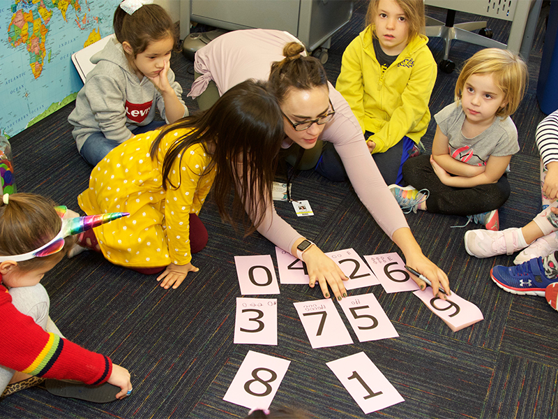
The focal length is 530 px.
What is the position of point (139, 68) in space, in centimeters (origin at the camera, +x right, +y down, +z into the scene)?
(-57, -58, 221)

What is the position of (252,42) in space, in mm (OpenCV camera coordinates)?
(-115, -719, 2301)

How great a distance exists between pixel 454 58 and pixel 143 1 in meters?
2.33

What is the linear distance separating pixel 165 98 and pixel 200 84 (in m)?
0.23

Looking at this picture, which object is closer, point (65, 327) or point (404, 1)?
point (65, 327)

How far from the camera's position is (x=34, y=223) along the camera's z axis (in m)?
1.26

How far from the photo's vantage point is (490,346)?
1.70 metres

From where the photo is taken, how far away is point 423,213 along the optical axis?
89.9 inches

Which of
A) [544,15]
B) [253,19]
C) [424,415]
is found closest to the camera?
[424,415]

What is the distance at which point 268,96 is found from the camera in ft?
4.86

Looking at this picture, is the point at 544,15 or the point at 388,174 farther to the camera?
the point at 544,15

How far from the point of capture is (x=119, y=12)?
211 centimetres

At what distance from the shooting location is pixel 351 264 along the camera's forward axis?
6.48 ft

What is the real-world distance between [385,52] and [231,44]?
2.20 feet

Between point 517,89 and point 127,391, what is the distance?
5.57 ft

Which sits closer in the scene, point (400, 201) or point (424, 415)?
point (424, 415)

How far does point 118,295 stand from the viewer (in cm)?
179

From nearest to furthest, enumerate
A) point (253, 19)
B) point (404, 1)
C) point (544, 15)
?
point (404, 1)
point (253, 19)
point (544, 15)

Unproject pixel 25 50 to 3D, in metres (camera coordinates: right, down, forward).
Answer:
(-1.16, -0.73, 2.47)

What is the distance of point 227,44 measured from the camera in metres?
2.33

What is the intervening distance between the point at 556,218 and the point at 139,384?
1560 millimetres

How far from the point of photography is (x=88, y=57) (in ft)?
9.32

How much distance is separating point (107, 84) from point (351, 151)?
105cm
